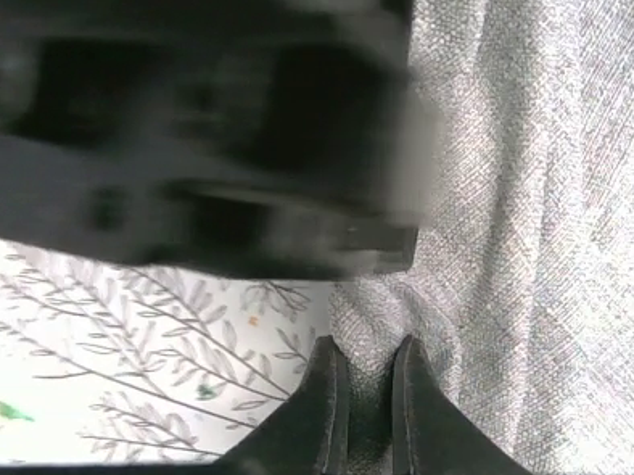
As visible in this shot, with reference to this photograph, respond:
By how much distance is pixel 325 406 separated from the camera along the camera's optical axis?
0.100 m

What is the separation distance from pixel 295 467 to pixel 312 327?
0.258 ft

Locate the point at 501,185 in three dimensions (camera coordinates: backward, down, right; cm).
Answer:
(-13.5, -1.1, 4.0)

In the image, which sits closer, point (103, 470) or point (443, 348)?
point (103, 470)

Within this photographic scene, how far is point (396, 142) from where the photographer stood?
1.50 inches

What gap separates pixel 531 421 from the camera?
14.5cm

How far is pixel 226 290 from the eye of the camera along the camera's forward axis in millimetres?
157

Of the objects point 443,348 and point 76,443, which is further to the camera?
point 76,443

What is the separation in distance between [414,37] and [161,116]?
8.2 cm

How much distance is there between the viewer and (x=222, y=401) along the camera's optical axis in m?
0.158

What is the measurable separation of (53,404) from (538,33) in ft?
0.474

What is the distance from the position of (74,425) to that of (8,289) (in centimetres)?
3.8

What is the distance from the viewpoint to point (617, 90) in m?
0.142

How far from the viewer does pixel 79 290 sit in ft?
0.530

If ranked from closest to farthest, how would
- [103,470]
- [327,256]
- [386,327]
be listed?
[103,470], [327,256], [386,327]

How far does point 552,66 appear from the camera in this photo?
0.435 feet

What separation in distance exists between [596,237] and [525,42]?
48 millimetres

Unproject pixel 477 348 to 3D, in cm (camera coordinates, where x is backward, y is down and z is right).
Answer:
(-14.2, 2.6, 3.7)

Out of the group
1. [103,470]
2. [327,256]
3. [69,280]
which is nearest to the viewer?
[103,470]

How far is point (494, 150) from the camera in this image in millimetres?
133

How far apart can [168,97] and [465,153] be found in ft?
0.312

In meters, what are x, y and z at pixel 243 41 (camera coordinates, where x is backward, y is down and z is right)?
(-0.037, -0.011, -0.004)

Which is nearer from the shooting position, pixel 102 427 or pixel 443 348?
pixel 443 348
